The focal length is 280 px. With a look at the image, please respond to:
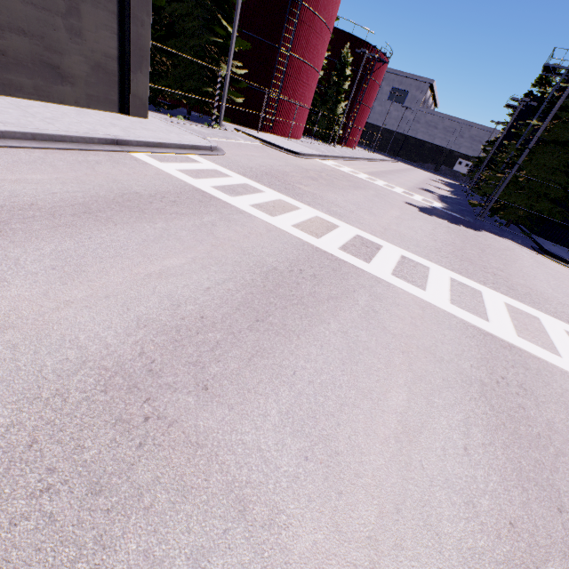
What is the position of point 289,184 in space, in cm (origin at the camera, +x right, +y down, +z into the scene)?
(20, -408, 1159)

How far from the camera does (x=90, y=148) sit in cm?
784

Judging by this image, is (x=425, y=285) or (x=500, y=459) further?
(x=425, y=285)

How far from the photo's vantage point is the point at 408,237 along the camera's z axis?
10.0 meters

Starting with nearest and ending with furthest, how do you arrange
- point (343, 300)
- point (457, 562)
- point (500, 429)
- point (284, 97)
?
point (457, 562) < point (500, 429) < point (343, 300) < point (284, 97)

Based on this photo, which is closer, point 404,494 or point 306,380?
point 404,494

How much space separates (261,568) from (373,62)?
50449 millimetres

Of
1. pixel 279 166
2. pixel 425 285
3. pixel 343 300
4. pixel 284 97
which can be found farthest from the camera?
pixel 284 97

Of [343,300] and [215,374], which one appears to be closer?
[215,374]

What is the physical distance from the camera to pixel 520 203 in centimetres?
1752

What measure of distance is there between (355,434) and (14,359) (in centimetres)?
326

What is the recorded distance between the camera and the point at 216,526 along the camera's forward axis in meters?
1.98

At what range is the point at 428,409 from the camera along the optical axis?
11.4ft

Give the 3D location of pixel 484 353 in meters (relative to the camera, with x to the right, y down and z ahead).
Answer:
(3.48, 1.20, 4.96)

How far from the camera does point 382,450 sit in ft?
9.32

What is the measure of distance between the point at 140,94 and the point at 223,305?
13.0m

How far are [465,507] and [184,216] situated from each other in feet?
20.4

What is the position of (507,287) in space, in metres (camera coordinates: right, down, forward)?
(6.67, 0.09, 8.52)

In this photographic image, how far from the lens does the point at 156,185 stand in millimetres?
7156

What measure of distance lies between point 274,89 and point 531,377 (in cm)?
2674

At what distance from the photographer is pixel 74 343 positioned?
2834 millimetres

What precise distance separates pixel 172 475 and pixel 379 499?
1.74 meters

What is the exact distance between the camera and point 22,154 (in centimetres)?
635
